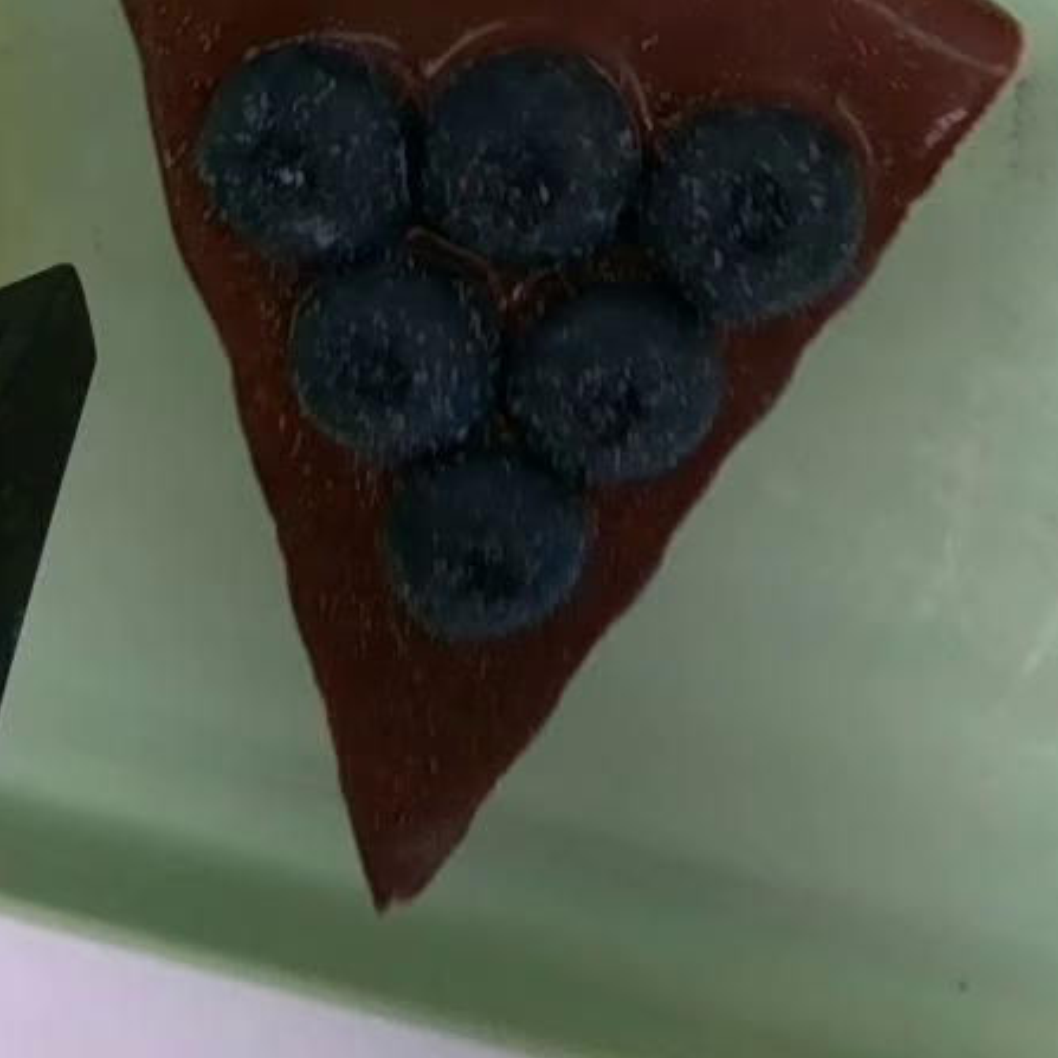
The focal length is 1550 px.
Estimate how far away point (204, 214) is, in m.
0.12
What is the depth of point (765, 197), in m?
0.11
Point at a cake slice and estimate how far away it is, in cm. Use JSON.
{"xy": [573, 65], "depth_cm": 11.1}
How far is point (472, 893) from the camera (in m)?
0.18
